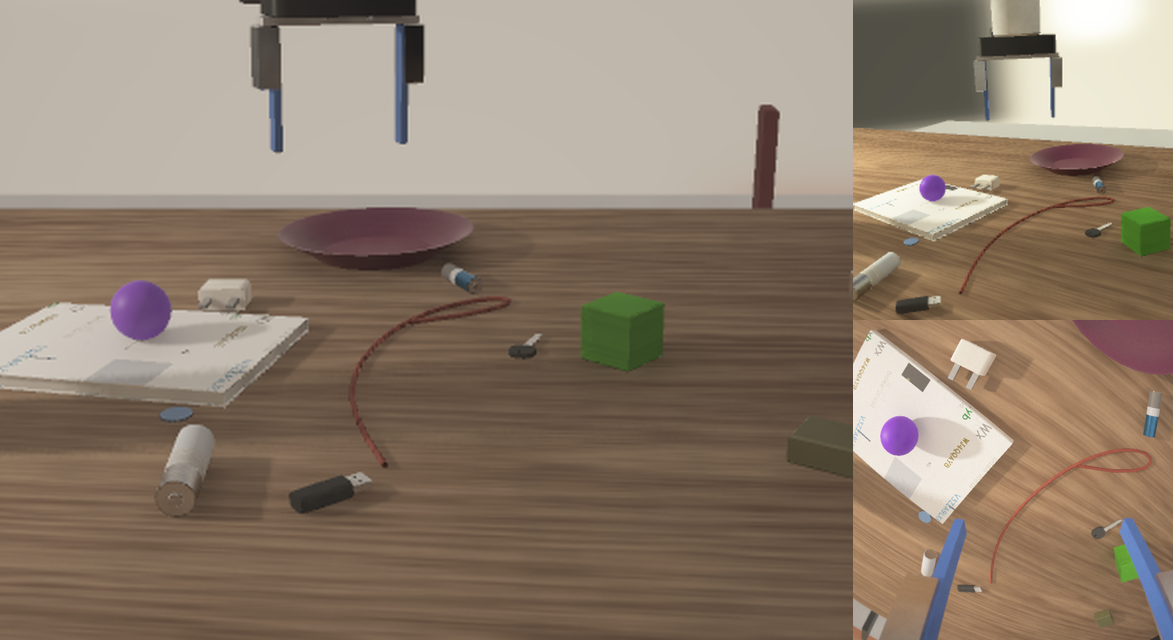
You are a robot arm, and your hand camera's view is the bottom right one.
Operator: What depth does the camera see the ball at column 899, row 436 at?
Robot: ~20.7 cm
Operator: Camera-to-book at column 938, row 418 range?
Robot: ~23.5 cm
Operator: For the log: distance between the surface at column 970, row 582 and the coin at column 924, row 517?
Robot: ~14.8 cm
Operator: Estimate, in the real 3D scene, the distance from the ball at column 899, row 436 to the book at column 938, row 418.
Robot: ~4.8 cm
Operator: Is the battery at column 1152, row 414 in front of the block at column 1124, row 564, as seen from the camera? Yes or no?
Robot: yes
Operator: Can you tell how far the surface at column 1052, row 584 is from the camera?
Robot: ~35.2 cm
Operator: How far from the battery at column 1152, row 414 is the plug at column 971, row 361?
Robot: ~19.2 cm
